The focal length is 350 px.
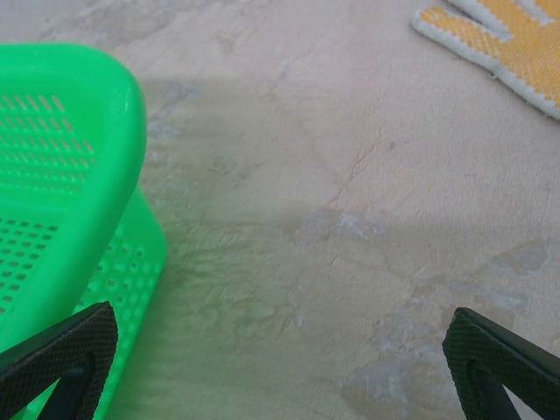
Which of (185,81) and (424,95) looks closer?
(424,95)

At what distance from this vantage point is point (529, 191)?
0.17 meters

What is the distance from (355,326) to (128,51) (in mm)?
301

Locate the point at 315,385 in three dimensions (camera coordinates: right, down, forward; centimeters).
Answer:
(1.6, 7.7, 14.9)

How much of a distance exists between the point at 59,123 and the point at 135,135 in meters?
0.07

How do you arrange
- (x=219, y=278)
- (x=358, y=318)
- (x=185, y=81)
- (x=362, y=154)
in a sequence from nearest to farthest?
(x=358, y=318), (x=219, y=278), (x=362, y=154), (x=185, y=81)

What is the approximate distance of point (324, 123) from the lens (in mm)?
222

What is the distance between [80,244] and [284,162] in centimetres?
13.6

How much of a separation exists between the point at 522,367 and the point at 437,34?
0.24 meters

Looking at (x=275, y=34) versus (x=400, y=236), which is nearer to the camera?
(x=400, y=236)

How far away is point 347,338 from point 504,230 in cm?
9.2

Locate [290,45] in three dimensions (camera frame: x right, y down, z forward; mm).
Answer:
(9, -127, 269)

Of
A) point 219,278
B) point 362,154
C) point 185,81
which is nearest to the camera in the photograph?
point 219,278

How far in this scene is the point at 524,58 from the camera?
0.21 meters

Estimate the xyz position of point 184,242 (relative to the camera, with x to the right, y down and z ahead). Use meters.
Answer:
(-0.054, 0.020, 0.198)

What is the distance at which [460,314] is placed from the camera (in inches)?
3.46

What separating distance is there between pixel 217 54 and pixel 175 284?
19.2cm

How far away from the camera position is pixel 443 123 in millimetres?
204

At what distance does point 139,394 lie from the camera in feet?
0.53

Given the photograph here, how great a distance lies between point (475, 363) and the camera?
0.09m

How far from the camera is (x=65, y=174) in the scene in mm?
194

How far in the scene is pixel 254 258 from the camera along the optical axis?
0.606ft

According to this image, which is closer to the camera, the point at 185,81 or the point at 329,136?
the point at 329,136
